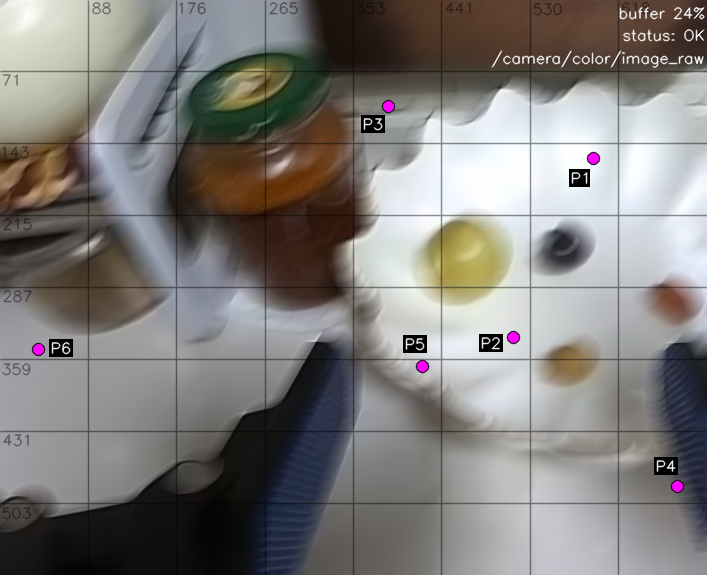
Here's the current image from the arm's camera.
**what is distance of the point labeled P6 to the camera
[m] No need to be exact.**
It's 0.45 m away.

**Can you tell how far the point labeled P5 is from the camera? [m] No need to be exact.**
Approximately 0.32 m.

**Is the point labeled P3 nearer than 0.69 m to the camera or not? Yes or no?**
yes

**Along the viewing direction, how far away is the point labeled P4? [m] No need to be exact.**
Somewhere near 0.29 m.

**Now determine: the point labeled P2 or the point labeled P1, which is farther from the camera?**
The point labeled P1 is the farther one.

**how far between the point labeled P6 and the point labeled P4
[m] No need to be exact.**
Looks like 0.44 m.

